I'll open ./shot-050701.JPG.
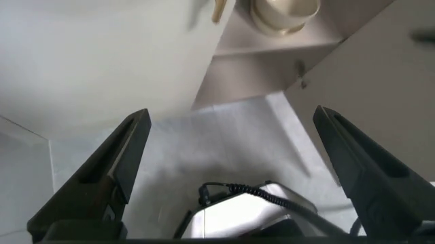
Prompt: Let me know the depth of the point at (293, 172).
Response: 88.6 cm

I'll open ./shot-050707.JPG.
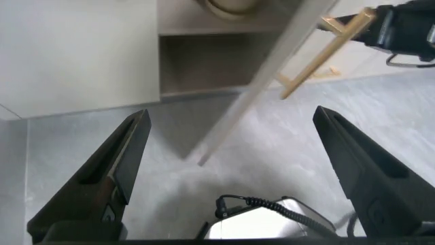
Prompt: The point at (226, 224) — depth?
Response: 53.1 cm

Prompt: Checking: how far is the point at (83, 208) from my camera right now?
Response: 7.1 cm

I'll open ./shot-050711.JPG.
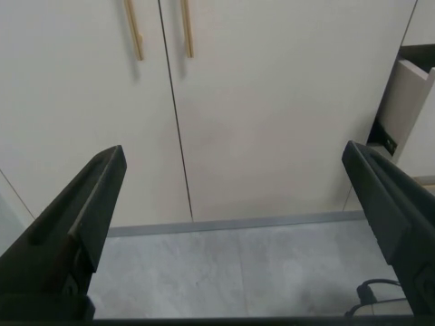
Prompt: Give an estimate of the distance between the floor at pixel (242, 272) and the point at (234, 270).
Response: 1.9 cm

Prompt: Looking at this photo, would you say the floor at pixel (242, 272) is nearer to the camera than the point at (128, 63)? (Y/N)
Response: N

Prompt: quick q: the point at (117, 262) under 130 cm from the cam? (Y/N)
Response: Y

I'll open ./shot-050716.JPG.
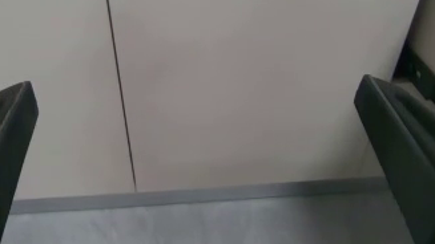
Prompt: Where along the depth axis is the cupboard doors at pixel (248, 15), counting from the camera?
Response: 55.3 cm

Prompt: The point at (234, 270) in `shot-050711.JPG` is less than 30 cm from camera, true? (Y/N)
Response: N

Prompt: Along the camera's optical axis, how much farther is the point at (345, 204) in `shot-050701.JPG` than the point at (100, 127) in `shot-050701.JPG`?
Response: 35.4 cm

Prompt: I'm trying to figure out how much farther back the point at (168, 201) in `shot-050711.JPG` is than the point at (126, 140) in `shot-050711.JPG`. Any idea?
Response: 12.1 cm

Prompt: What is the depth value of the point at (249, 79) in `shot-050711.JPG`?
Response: 52.1 cm

